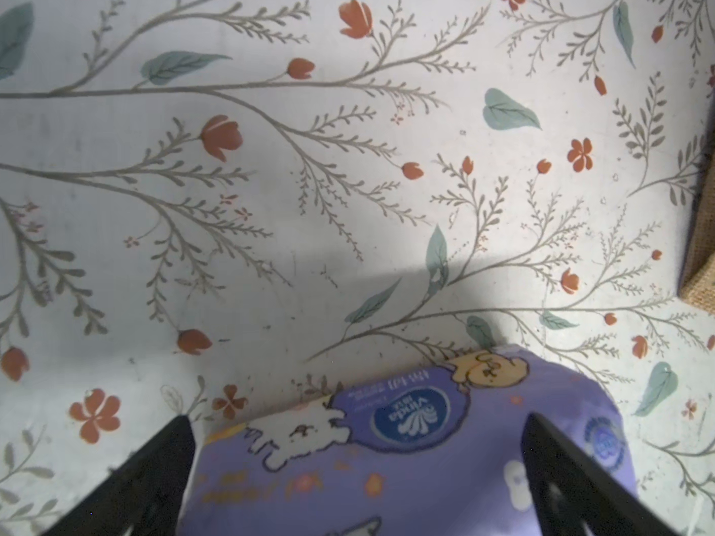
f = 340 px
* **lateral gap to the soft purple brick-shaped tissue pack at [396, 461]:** 11 millimeters right.
